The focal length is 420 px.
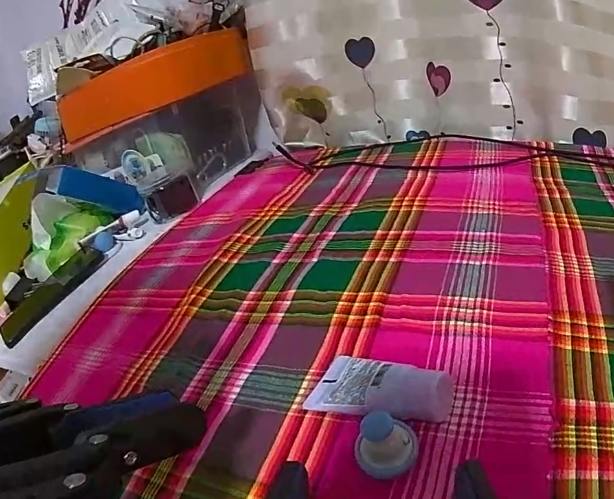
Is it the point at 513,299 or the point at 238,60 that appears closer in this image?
the point at 513,299

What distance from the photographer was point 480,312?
223 mm

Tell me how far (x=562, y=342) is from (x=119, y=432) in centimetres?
21.0

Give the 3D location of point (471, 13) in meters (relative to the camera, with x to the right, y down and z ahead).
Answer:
(0.179, -0.308, 0.439)

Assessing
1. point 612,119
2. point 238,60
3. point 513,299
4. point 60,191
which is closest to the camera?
point 513,299

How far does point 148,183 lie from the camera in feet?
1.884

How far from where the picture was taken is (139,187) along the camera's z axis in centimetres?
58.7

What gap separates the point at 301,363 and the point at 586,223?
245mm

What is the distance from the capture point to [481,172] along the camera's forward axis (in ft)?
1.310

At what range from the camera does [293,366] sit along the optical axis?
0.756 feet

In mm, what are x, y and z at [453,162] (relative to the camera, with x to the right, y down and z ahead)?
(155, -101, 439)

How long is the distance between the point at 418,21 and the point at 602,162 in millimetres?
287

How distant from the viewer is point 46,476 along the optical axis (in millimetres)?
93

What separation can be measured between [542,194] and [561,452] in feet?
0.867

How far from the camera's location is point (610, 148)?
1.367 ft

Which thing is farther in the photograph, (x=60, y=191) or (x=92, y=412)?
(x=60, y=191)

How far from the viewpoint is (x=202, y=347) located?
271mm

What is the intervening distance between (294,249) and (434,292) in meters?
0.134

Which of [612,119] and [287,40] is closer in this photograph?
[612,119]

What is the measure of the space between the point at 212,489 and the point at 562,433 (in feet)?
0.539

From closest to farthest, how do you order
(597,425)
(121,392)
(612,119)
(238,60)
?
(597,425)
(121,392)
(612,119)
(238,60)

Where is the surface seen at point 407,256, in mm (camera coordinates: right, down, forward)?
(71, 4, 294)

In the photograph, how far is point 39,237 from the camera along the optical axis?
19.94 inches
